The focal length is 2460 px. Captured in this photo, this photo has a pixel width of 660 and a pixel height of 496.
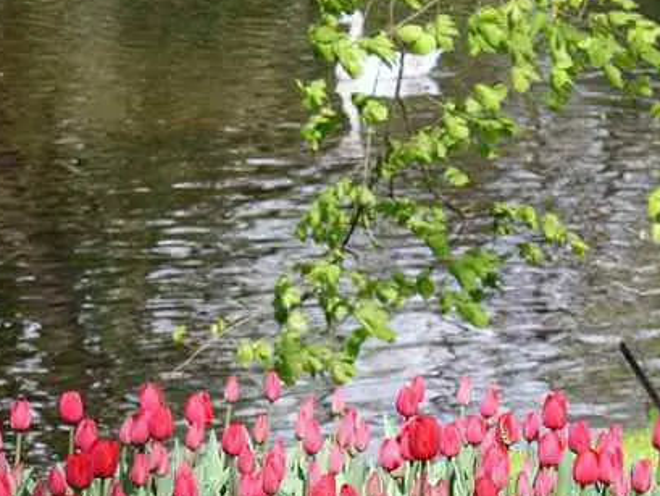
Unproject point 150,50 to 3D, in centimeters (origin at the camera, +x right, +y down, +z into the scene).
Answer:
(-200, -220, 2745)

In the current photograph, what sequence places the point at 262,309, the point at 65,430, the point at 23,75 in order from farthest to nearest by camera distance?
the point at 23,75, the point at 262,309, the point at 65,430

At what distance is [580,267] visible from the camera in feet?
61.1

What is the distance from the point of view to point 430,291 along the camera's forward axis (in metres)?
9.43

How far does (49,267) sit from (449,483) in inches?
416

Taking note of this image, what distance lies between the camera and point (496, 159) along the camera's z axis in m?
21.7

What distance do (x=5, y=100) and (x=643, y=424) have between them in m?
11.4

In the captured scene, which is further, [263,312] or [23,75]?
[23,75]

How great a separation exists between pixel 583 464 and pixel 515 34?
1.84 meters

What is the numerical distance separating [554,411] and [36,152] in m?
15.0

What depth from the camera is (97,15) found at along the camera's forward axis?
98.2 feet

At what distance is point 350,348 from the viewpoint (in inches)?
355

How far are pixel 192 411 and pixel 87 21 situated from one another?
21.9 meters

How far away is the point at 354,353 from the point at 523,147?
1380cm

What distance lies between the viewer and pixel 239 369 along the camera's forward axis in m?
16.3

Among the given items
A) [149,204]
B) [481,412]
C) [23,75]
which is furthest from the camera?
[23,75]

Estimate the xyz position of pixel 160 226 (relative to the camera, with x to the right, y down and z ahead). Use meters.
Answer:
(-1.35, -0.17, 19.54)

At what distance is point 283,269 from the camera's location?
18046mm

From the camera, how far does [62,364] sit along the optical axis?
51.5 ft

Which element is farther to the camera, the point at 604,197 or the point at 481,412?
the point at 604,197

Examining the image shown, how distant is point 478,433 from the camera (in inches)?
326

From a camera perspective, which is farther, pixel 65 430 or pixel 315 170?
pixel 315 170

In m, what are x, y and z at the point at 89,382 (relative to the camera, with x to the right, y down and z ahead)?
(-1.50, 0.84, 15.34)
